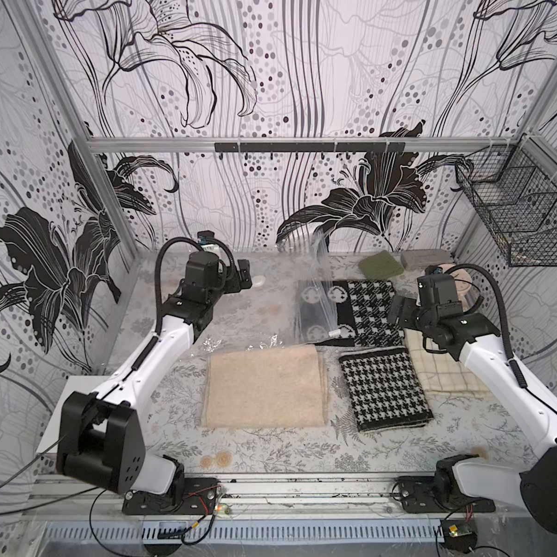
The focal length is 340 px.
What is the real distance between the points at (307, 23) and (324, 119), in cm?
21.6
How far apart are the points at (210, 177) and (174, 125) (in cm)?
17.7
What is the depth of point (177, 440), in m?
0.835
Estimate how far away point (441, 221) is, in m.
1.176
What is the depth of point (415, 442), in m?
0.826
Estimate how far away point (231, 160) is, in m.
0.998
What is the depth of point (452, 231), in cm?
120.4
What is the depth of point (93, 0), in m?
0.708
